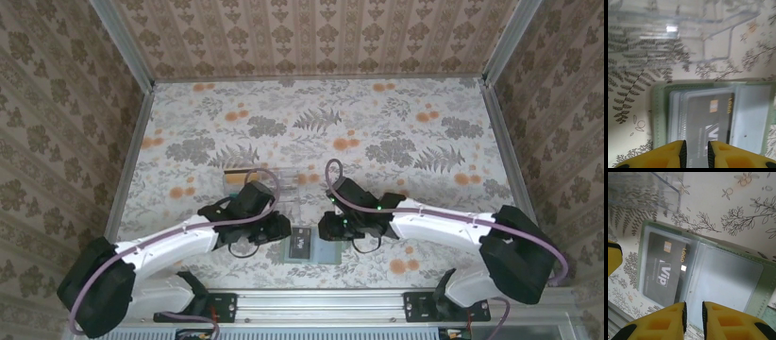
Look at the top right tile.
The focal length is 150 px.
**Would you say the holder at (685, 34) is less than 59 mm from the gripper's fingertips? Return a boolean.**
false

